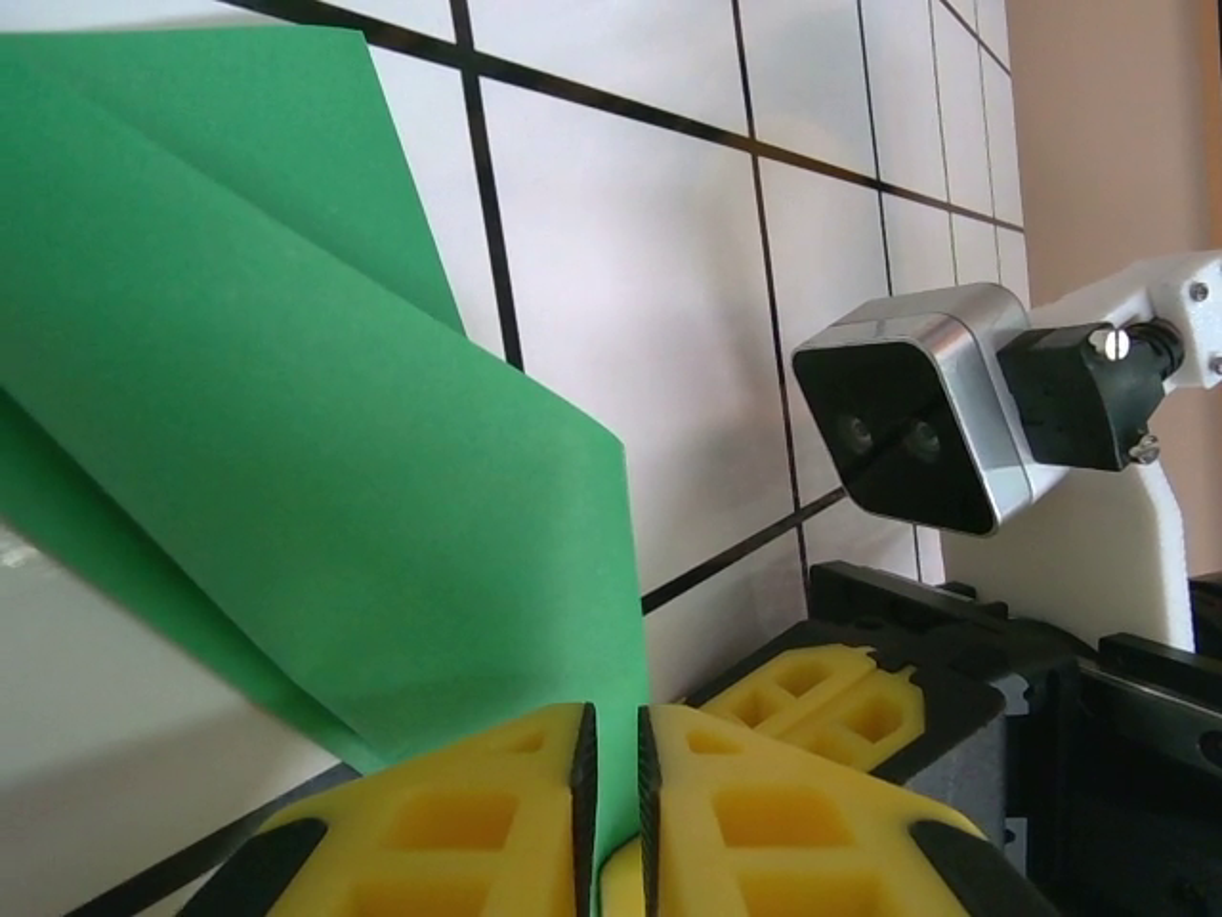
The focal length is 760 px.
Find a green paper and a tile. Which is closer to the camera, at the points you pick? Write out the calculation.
Green paper: at (396, 520), depth ≈ 9.6 cm
Tile: at (804, 42), depth ≈ 22.8 cm
Comparison: 9.6 < 22.8
Closer: green paper
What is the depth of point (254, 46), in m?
0.093
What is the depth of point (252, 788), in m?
0.090
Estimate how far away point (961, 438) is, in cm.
12.9
